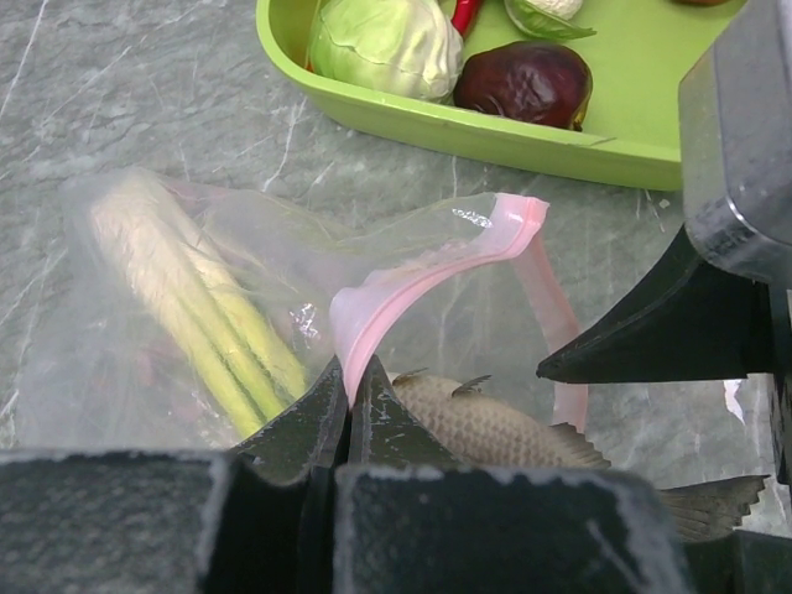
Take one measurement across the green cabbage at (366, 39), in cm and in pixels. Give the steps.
True size ~ 9.4 cm
Edges: (311, 30), (462, 55)
Apparent size = sqrt((462 - 311)**2 + (55 - 30)**2) = 153 px
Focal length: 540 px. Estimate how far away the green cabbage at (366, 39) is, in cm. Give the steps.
Depth = focal length * true size / apparent size = 540 * 9.4 / 153 = 33.2 cm
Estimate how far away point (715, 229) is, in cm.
7.5
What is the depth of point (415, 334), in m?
0.356
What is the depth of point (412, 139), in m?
0.371
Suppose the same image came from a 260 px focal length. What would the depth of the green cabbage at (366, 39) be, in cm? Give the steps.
Depth = focal length * true size / apparent size = 260 * 9.4 / 153 = 16.0 cm
